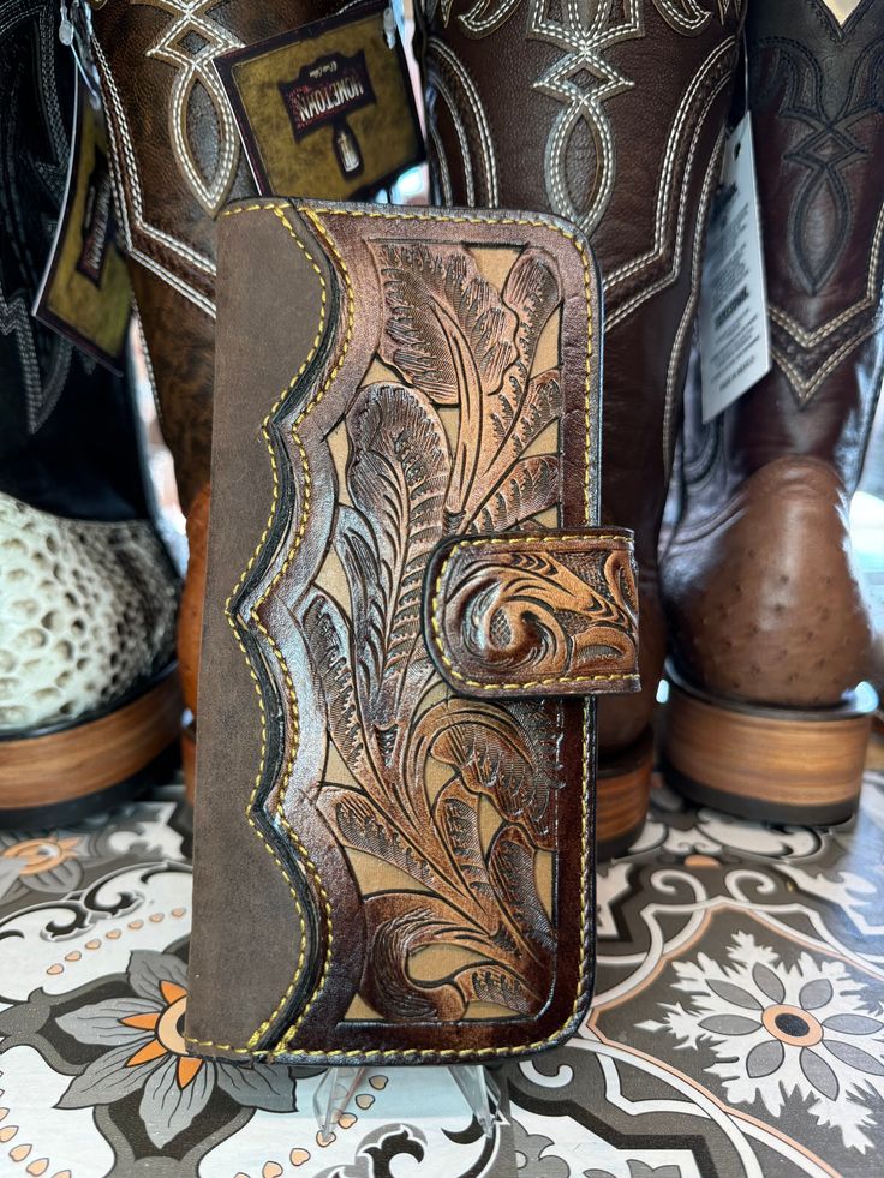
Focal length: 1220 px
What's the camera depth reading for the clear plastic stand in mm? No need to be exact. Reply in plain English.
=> The estimated depth of the clear plastic stand from the camera is 284 mm.
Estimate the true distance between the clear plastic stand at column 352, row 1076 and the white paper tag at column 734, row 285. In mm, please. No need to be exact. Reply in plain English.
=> From the clear plastic stand at column 352, row 1076 to the white paper tag at column 734, row 285 it is 265 mm.
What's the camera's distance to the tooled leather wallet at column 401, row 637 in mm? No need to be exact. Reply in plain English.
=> Relative to the camera, the tooled leather wallet at column 401, row 637 sits at a depth of 274 mm.
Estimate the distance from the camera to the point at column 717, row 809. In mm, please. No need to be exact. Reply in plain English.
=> From where the picture was taken, the point at column 717, row 809 is about 405 mm away.
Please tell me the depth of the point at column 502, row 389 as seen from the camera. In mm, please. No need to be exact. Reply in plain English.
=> The distance between the lens and the point at column 502, row 389 is 278 mm.
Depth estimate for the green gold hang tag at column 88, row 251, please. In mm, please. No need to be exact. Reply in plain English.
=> In camera coordinates, the green gold hang tag at column 88, row 251 has a depth of 379 mm.
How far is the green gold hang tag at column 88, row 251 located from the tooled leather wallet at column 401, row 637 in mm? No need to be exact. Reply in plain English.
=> The distance from the green gold hang tag at column 88, row 251 to the tooled leather wallet at column 401, row 637 is 186 mm.
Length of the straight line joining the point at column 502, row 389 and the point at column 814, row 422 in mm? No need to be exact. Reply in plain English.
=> The point at column 814, row 422 lies at a distance from the point at column 502, row 389 of about 161 mm.
